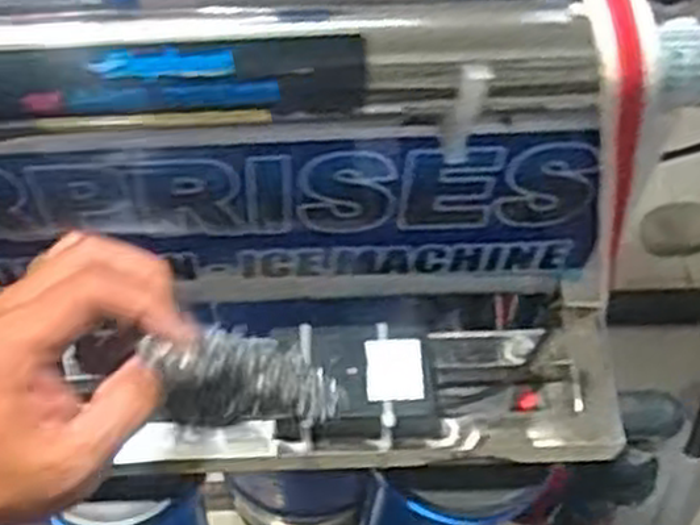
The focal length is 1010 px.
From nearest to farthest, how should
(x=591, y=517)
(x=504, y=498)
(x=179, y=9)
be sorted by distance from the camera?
(x=179, y=9)
(x=504, y=498)
(x=591, y=517)

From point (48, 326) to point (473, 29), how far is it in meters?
0.242

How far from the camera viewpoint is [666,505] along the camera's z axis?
1608mm

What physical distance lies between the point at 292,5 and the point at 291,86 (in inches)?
1.40

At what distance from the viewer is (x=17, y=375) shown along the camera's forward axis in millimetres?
387

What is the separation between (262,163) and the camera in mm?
561

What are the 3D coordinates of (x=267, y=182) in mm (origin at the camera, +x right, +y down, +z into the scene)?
(-47, -43, 576)

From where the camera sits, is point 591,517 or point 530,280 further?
point 591,517

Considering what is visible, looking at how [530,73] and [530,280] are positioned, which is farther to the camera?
[530,280]

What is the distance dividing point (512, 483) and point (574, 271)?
143 millimetres

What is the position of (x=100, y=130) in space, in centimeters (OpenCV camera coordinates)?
(-12.8, -6.6, 52.3)

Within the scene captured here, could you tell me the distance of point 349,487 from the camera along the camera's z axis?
1379 millimetres

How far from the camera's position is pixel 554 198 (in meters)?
0.604

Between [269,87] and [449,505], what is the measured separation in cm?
31.7

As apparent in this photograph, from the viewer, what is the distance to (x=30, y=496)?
0.398 metres

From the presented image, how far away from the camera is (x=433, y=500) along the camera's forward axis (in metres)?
0.656

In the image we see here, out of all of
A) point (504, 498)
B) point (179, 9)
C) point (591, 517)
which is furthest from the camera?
point (591, 517)

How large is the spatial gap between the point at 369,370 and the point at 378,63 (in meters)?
0.196

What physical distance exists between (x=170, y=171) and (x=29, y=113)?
97mm

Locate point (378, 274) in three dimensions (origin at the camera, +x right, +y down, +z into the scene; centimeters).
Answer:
(1.7, 0.9, 66.4)

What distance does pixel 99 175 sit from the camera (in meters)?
0.556

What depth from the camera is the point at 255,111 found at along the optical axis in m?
0.497
